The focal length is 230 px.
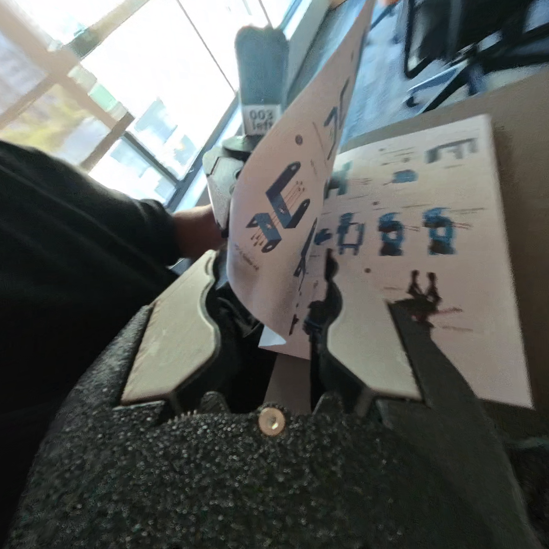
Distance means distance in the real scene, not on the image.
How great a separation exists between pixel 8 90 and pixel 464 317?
6.329 feet

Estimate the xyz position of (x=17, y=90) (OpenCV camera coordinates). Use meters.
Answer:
(-1.258, -0.901, 1.126)

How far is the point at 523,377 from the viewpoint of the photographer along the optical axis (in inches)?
5.72

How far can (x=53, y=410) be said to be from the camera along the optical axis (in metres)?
0.198

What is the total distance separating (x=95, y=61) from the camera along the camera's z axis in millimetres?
1380

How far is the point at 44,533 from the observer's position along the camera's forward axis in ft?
0.131

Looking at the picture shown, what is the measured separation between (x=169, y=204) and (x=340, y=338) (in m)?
1.903

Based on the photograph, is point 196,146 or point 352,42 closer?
point 352,42

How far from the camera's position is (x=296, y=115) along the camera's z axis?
100 mm

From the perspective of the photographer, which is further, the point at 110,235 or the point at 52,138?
the point at 52,138

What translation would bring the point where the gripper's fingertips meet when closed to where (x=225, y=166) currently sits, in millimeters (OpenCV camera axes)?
(-40, -76, 42)

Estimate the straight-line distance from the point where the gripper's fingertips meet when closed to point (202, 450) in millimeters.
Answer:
118

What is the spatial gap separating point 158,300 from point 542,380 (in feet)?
0.730

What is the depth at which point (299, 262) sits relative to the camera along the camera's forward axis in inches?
5.84

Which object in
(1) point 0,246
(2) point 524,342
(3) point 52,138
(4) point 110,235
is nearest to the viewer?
(2) point 524,342

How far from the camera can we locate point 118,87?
1.485m

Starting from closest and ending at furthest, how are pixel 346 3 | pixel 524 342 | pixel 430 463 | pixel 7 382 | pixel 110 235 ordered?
1. pixel 430 463
2. pixel 524 342
3. pixel 7 382
4. pixel 110 235
5. pixel 346 3

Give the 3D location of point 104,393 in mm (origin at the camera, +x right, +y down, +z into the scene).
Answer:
(-45, 31, 61)

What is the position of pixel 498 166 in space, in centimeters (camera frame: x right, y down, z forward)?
(21.2, -10.2, 21.8)

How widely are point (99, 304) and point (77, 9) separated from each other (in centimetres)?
203.4

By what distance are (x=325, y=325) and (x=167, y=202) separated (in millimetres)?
1801

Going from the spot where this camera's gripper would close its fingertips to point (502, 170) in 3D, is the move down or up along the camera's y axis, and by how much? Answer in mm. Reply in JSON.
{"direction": "up", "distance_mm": 81}

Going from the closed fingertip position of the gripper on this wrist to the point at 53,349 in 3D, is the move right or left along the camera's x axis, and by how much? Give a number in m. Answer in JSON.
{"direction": "left", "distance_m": 0.204}

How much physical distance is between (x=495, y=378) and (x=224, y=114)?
254.3 cm

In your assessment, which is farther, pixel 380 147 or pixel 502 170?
pixel 380 147

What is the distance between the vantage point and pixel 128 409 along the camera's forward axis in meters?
0.058

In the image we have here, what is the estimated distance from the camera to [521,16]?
891 millimetres
